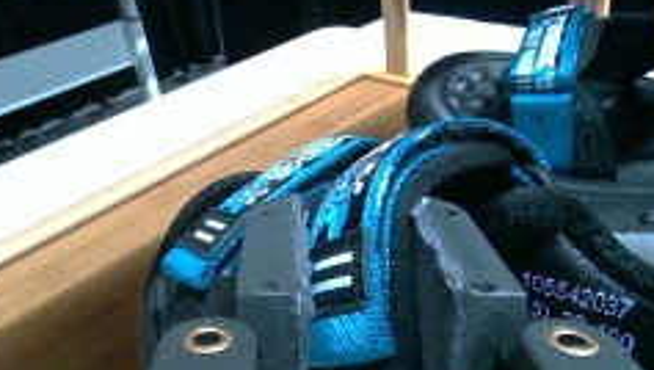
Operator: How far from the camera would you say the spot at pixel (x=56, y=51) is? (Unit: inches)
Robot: 74.0 inches
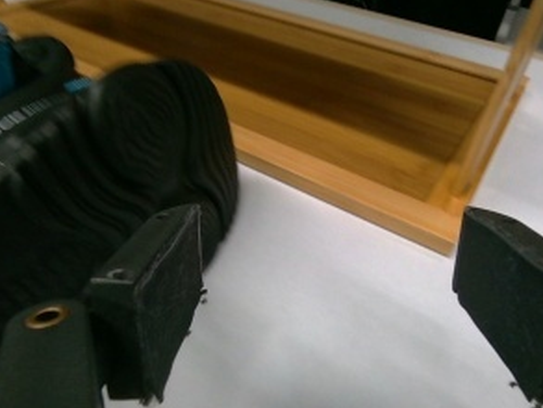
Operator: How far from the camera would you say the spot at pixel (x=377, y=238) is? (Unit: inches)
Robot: 7.7 inches
